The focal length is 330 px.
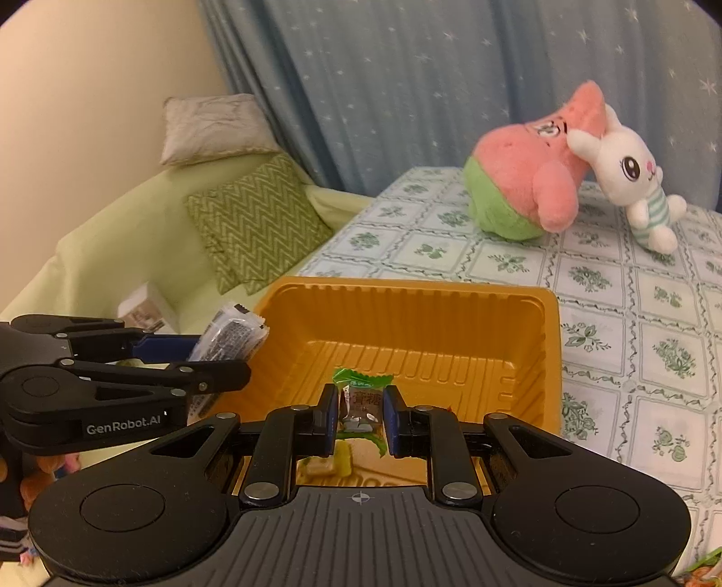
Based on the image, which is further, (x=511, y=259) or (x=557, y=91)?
(x=557, y=91)

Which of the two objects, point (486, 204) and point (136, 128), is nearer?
point (486, 204)

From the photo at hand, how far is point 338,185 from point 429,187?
0.793m

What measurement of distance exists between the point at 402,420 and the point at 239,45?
144.3 centimetres

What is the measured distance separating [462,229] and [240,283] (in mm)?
894

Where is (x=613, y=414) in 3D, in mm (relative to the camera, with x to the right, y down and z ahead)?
(204, 82, 207)

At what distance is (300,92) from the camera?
1.038 m

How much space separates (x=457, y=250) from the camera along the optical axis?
40.6 centimetres

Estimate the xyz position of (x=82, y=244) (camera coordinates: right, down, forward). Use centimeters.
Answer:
(-91.8, -22.7, 82.2)

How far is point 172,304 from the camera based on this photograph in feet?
3.589

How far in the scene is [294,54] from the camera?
0.901m

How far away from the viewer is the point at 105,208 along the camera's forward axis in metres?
0.910

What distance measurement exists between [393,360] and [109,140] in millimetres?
1395

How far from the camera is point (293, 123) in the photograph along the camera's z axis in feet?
3.615

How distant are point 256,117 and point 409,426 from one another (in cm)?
131.8

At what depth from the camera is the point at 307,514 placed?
0.168ft

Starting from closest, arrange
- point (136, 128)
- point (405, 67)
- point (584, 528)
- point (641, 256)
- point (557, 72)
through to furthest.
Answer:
point (584, 528) < point (641, 256) < point (557, 72) < point (405, 67) < point (136, 128)

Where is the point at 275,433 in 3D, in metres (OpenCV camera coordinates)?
(-0.021, 0.030, 0.079)

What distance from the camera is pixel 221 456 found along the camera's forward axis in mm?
72

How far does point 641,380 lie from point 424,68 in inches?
30.98

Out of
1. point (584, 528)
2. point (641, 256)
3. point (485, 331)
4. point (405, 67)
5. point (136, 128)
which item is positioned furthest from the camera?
point (136, 128)

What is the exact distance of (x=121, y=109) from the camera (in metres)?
0.914

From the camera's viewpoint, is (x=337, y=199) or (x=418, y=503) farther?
(x=337, y=199)
